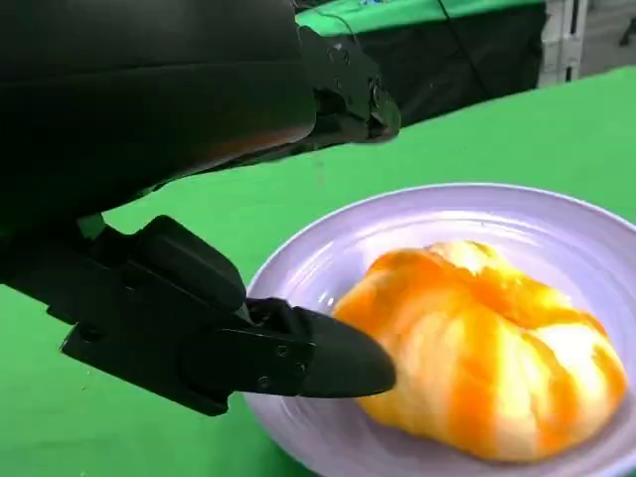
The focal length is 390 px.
1. What is the depth value of the plate @ (328, 260), in cm?
24.6
2. Find the distance between the bread @ (487, 348) and the plate @ (328, 260). Answer in cm.
12.8
3. Let me know the depth of the bread @ (487, 348). Answer in cm.
13.1
4. Is the camera closer to pixel (234, 290) than to pixel (543, 296)? (Y/N)
Y
5. How far away from the viewer does pixel (59, 280) sit, in cm?
7.5
6. How far back from the lens is pixel (498, 300), in cm?
15.5
